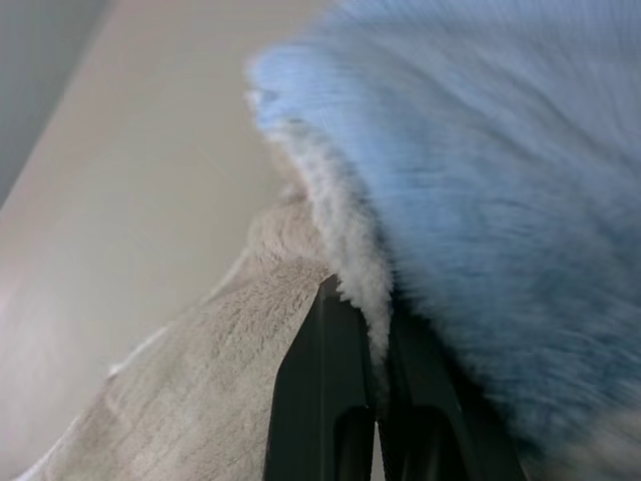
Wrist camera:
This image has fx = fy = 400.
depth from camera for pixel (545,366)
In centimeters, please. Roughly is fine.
6 cm
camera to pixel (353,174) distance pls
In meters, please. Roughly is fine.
0.07 m
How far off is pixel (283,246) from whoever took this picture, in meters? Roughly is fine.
0.11 m
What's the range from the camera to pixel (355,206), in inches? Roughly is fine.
3 in
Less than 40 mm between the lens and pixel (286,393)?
no
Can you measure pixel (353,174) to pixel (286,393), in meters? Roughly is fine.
0.04 m
